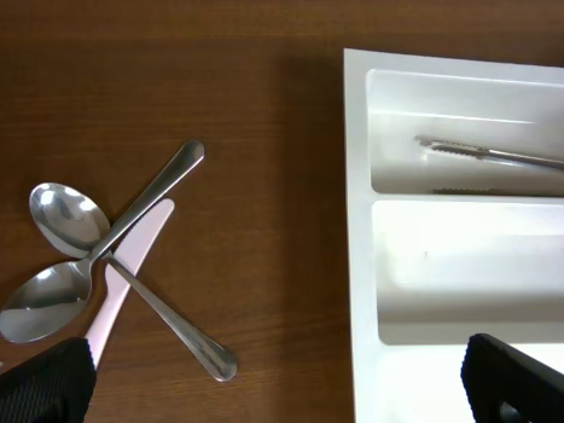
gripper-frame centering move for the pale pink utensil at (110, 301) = left by 12 centimetres, down by 10 centimetres
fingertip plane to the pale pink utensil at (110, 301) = 15 centimetres
